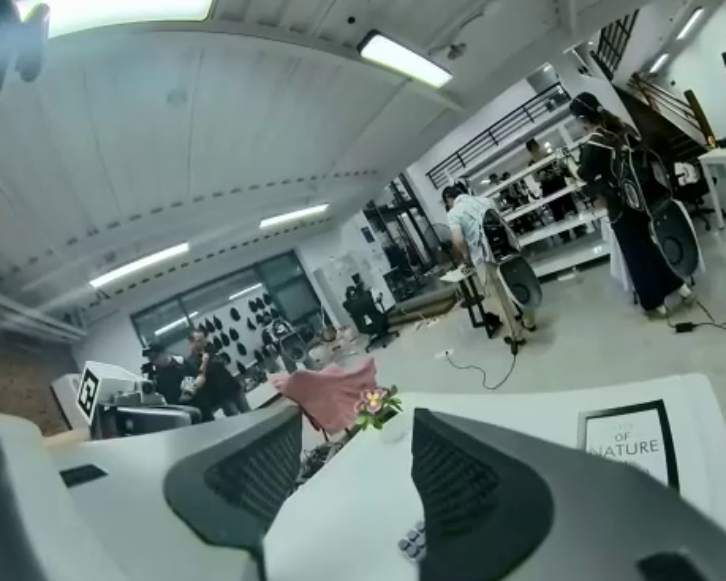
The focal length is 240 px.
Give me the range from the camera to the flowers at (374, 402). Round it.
About 21 inches from the camera.
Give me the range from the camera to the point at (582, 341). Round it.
About 58 inches from the camera.
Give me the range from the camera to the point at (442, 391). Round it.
About 79 inches from the camera.
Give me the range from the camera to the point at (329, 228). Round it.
About 212 inches from the camera.
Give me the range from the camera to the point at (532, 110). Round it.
About 226 inches from the camera.
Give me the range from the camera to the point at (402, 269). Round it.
About 219 inches from the camera.
